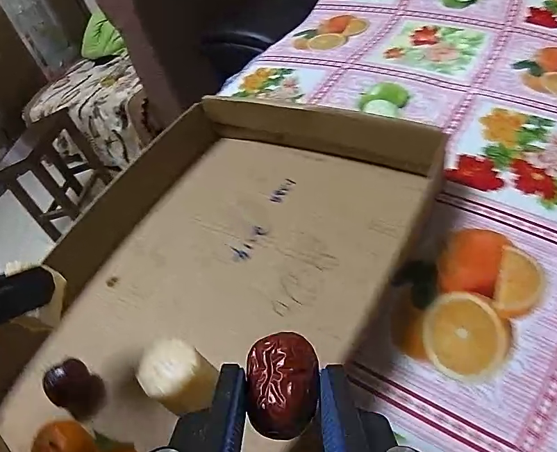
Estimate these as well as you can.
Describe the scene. A shallow cardboard box sits on a table with a fruit-and-flower patterned tablecloth, and a few small items lie inside it. A dark gripper holds a wrinkled, reddish-brown object near the bottom of the view. A wooden stool and a patterned cloth with something green on it are in the background.
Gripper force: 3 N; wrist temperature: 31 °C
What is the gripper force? 3 N
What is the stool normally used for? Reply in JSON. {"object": "stool", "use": "sitting on"}
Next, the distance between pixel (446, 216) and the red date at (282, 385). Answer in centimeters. ~17 cm
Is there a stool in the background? Yes, there is a dark wooden stool at the left.
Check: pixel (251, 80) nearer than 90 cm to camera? Yes
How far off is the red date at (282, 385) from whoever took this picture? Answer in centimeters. ~11 cm
